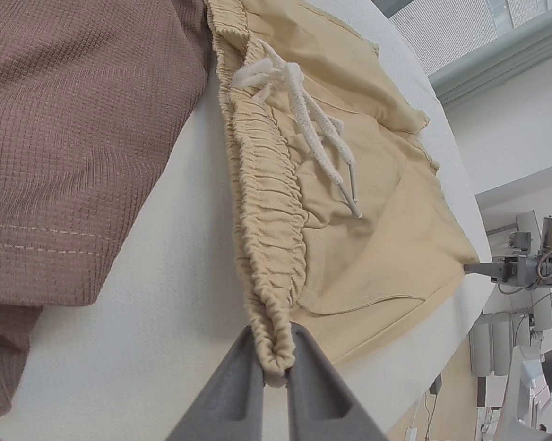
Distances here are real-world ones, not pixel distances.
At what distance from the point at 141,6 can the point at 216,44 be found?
5.7 centimetres

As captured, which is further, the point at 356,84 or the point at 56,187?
the point at 356,84

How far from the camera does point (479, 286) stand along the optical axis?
22.86 inches

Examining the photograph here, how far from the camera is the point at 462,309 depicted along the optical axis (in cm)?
41.6

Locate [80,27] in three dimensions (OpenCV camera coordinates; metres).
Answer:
(-0.104, -0.100, 0.082)

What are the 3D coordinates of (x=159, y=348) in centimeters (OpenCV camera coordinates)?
(-5.4, 6.1, 10.1)

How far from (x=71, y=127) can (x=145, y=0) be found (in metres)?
0.102

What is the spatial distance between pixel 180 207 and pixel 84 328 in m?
0.076

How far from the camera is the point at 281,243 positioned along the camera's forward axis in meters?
0.103

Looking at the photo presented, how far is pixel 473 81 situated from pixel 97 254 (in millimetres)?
2200

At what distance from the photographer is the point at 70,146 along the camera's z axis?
0.275 ft

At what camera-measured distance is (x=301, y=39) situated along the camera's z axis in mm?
163

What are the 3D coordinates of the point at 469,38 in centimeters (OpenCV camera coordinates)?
(134.2, -120.3, 112.2)

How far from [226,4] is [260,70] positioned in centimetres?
7.4

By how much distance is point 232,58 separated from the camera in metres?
0.132

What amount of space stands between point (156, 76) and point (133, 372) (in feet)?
0.511

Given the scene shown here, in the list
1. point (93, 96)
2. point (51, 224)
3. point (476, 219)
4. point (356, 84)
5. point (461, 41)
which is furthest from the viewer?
point (461, 41)

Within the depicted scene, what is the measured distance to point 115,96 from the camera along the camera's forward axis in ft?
0.334

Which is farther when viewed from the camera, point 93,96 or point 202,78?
point 202,78

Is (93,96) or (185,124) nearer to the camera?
(93,96)

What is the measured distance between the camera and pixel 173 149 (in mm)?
132

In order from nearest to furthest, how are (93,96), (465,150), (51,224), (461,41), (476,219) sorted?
(51,224) < (93,96) < (476,219) < (461,41) < (465,150)

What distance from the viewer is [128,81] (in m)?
0.108
